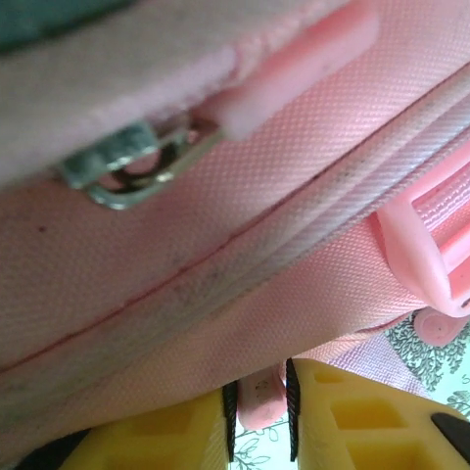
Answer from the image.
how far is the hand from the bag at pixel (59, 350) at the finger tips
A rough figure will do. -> 5 cm
